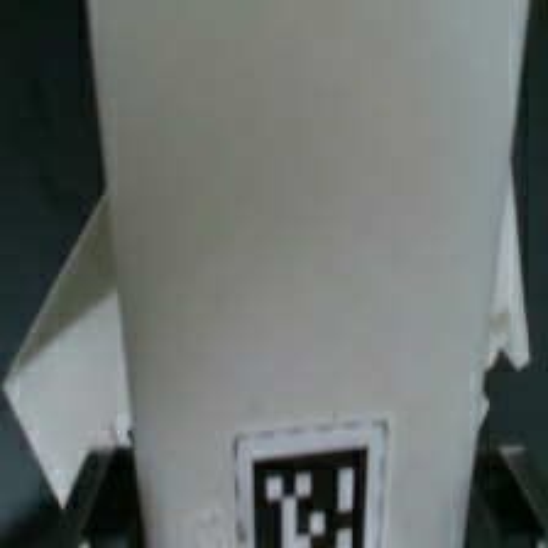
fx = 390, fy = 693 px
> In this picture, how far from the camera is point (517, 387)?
27.8 centimeters
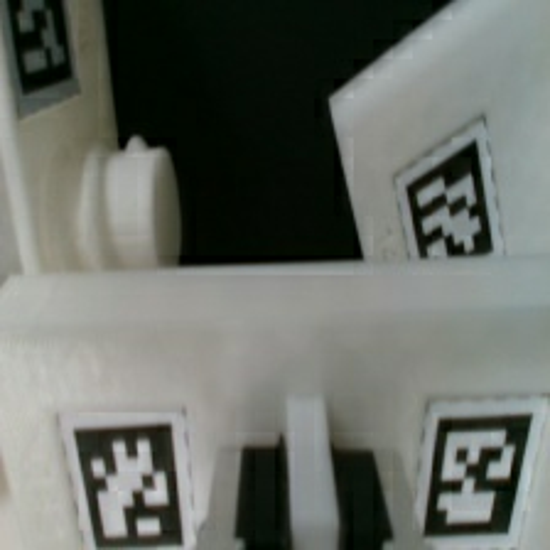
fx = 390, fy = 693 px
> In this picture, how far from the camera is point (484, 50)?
10.2 centimeters
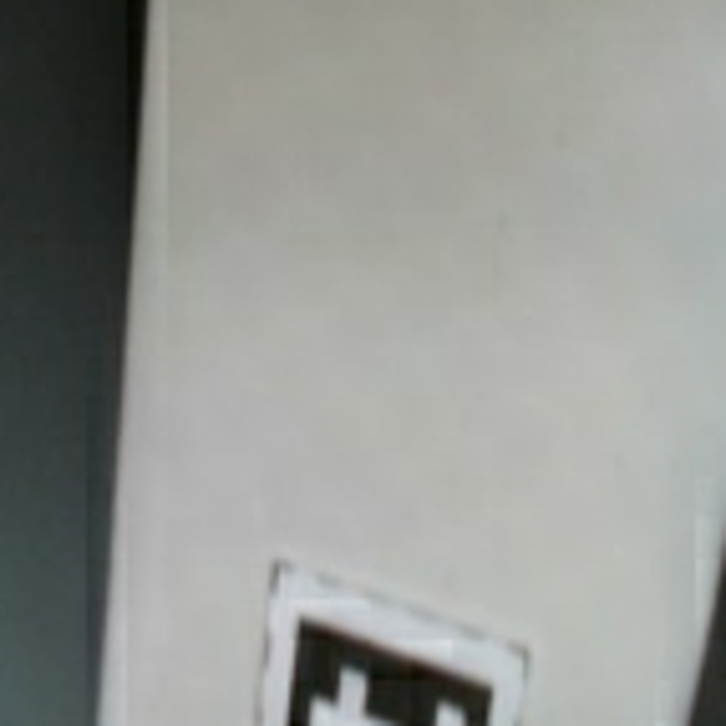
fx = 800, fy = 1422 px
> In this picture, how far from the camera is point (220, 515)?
8.1 centimeters
